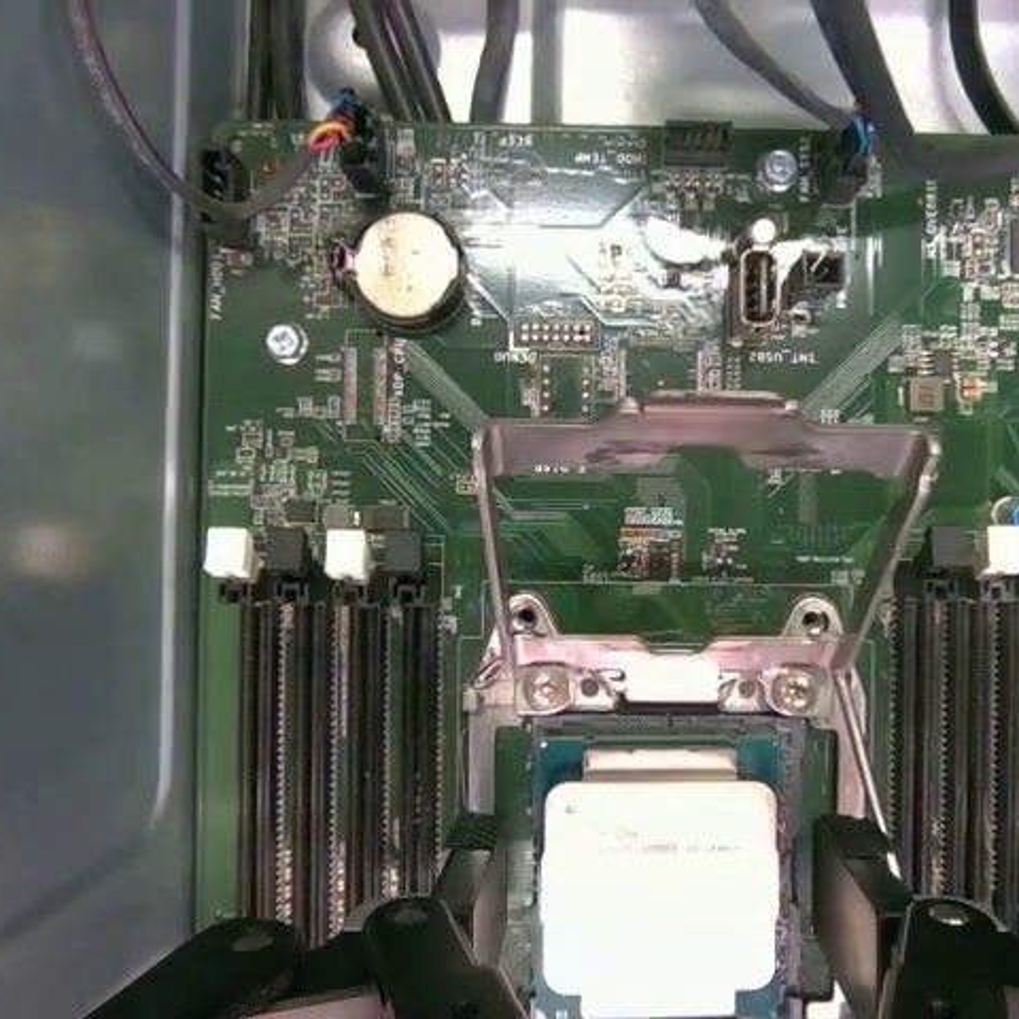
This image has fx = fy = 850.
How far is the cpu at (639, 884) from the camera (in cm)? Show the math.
Real size ≈ 4.4 cm
Edges: (538, 884), (782, 884)
Size in pixels = 782 - 538 = 244 px
Depth = focal length × real size / size in pixels = 850 × 4.4 / 244 = 15.3 cm
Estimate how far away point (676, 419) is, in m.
0.160
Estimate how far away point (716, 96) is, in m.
0.178
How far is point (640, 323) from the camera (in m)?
0.164
